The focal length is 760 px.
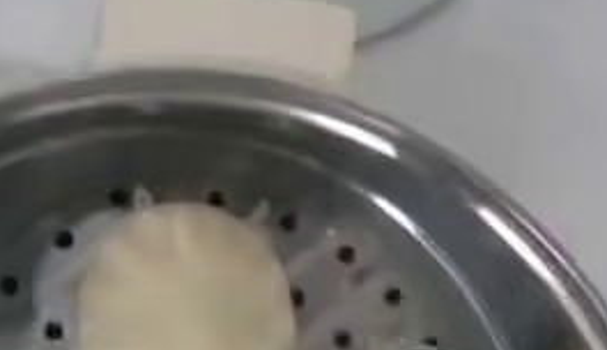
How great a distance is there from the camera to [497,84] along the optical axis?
0.446m

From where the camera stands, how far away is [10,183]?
0.839ft

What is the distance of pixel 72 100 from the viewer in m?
0.238

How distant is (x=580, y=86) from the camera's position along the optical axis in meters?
0.456

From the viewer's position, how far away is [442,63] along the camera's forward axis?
0.441 meters

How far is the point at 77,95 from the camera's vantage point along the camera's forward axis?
238 millimetres

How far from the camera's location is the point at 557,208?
44.6 cm

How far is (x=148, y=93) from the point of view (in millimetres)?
254

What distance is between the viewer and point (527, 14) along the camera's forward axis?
45.4 centimetres
